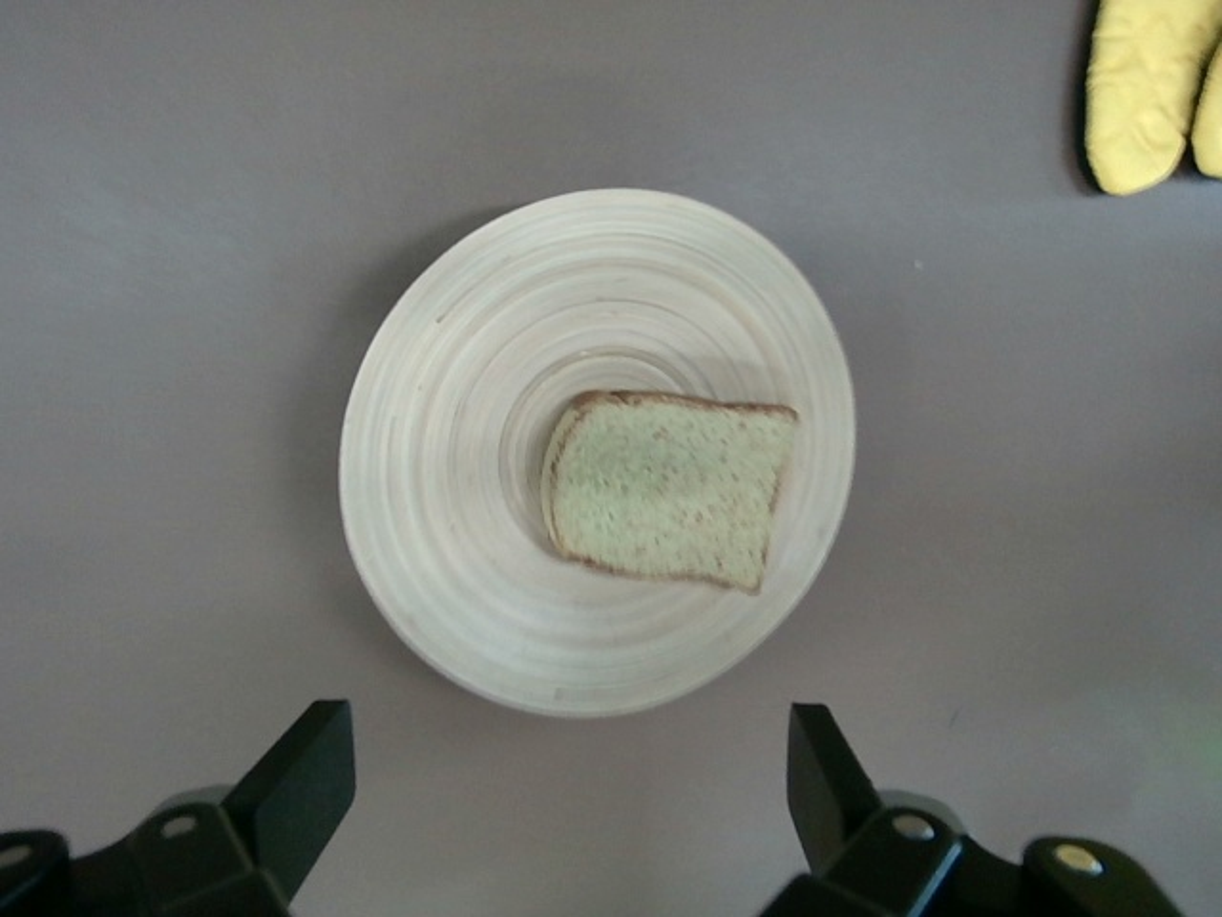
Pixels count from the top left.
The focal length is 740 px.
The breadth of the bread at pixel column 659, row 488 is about fourteen centimetres.
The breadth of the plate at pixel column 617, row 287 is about thirty centimetres.
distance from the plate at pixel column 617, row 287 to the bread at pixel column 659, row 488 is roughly twelve centimetres
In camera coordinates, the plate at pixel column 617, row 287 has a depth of forty-one centimetres.
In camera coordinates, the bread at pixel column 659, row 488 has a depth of forty-four centimetres.
